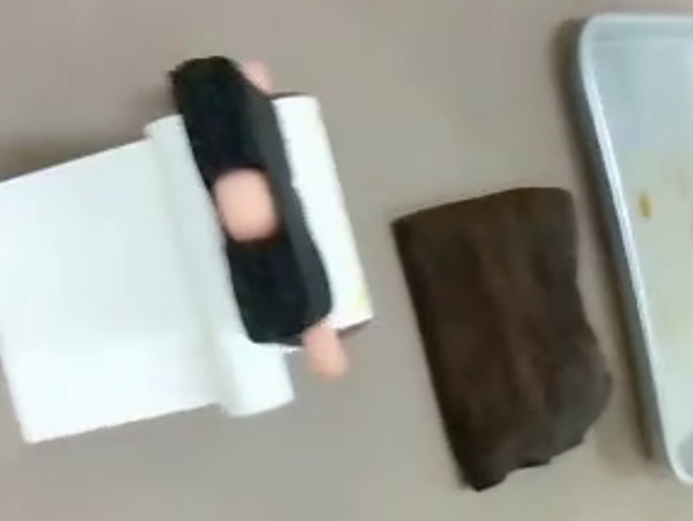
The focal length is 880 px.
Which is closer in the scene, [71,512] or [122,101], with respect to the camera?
[71,512]

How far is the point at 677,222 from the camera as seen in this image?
2.323 ft

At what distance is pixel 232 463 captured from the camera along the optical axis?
39.6 centimetres

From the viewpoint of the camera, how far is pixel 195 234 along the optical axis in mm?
301

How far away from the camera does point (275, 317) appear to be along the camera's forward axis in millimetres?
238

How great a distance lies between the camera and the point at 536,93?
23.27 inches

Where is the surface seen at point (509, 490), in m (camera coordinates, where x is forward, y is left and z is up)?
(0.527, -0.102, -0.140)

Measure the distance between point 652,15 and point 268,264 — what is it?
1.845 feet

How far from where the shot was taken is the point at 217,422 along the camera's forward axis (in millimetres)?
393

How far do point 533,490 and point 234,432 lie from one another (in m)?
0.23

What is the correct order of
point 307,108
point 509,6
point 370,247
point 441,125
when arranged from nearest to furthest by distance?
point 307,108 → point 370,247 → point 441,125 → point 509,6

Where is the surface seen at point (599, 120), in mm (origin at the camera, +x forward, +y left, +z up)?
(590, -175, 97)

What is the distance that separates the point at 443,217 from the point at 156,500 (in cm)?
23.1

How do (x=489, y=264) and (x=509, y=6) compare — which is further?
(x=509, y=6)

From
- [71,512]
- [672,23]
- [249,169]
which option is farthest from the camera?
[672,23]

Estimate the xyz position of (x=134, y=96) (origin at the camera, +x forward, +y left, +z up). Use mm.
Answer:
(385, 94, 75)

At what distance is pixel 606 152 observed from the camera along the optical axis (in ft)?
1.94

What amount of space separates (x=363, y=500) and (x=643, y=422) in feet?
0.96

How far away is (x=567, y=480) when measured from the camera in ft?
1.87

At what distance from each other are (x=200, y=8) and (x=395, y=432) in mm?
241

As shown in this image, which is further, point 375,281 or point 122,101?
point 375,281

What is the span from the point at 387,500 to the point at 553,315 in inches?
6.78

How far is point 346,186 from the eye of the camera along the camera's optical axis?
1.521 feet
